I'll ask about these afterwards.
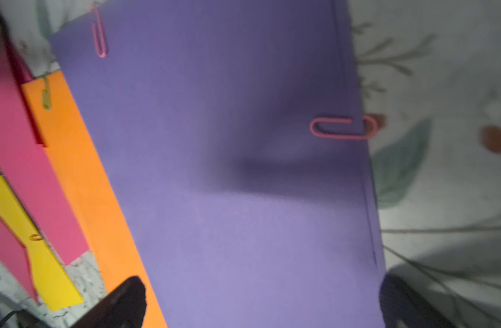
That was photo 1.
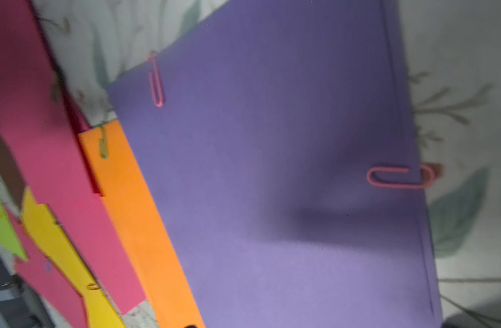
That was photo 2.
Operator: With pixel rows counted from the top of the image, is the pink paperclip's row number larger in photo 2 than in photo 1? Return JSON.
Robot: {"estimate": "yes"}
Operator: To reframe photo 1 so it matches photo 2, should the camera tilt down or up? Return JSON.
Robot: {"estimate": "up"}
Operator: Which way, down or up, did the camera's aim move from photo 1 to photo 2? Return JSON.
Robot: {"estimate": "up"}
